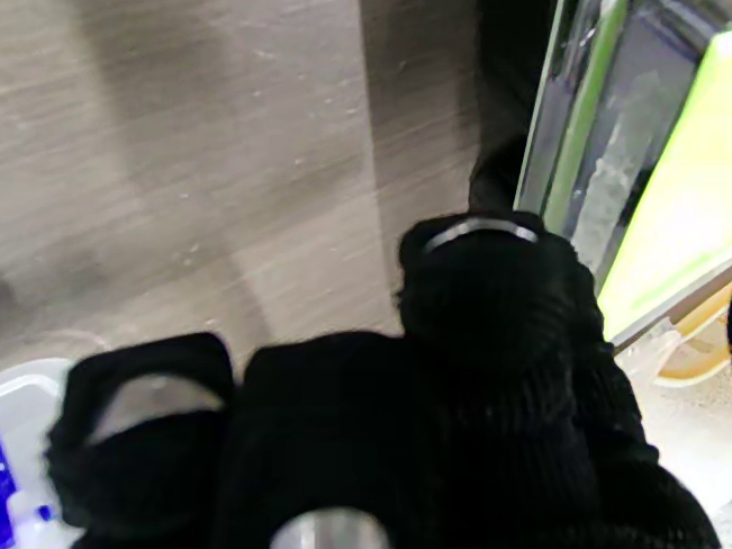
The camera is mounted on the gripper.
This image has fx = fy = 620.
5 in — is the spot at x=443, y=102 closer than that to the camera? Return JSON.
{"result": false}

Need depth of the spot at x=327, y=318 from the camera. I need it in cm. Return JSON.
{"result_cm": 20.7}

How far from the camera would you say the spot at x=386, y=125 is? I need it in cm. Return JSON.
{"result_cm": 16.2}

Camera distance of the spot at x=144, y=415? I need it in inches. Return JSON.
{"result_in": 3.8}

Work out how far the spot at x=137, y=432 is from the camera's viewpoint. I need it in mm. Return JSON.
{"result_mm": 95}

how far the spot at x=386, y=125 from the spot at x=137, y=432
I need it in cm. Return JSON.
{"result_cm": 9.9}

